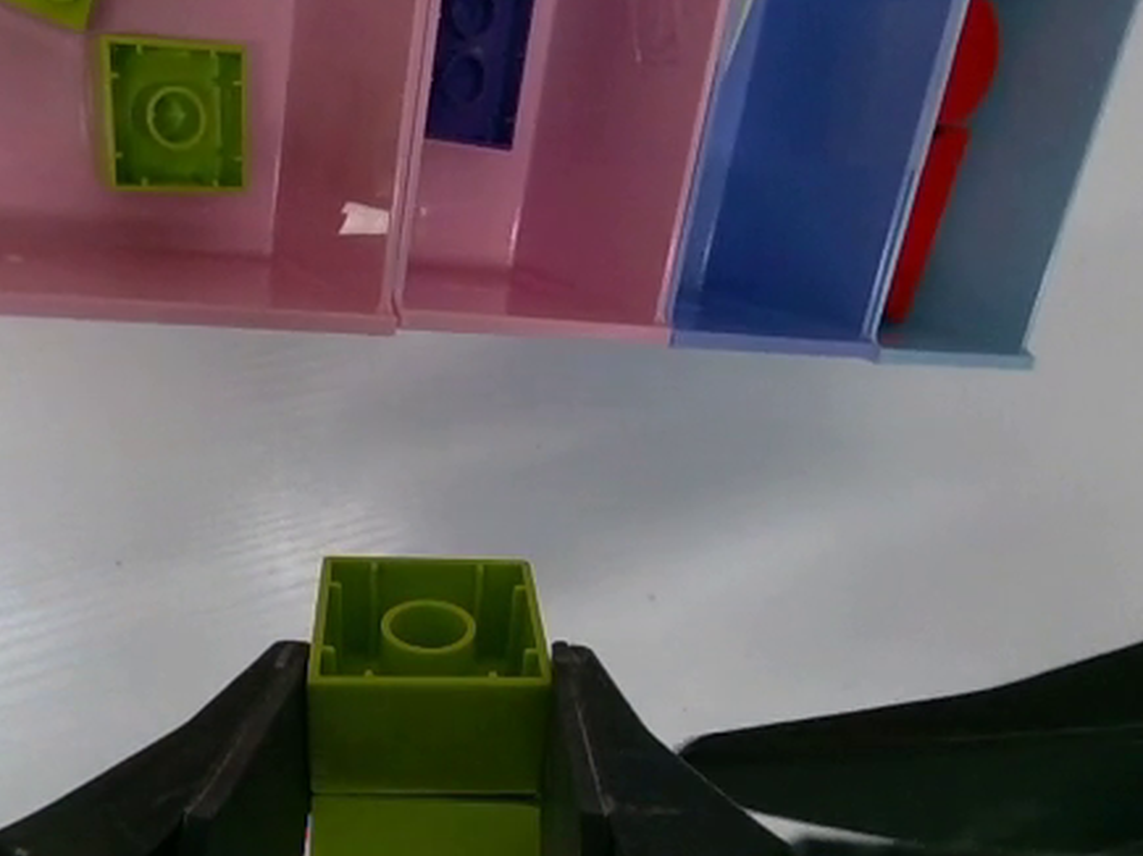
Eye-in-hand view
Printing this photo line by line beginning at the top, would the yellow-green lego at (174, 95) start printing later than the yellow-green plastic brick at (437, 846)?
no
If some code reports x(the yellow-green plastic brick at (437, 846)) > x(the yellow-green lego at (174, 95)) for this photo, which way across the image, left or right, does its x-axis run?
right
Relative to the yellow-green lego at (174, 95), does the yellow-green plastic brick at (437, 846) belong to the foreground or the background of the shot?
the foreground
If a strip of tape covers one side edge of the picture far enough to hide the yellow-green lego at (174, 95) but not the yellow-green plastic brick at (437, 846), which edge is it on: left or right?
left
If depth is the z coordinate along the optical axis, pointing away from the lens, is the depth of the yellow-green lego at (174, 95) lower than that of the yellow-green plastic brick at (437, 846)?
no
